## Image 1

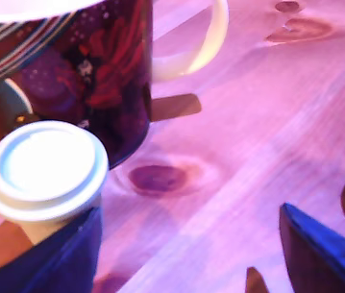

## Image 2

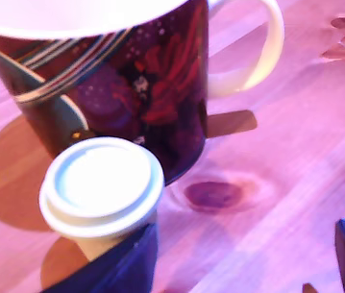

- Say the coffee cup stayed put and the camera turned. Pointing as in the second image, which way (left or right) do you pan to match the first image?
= right
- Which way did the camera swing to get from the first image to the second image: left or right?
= left
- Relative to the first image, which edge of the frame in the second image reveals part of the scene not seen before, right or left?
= left
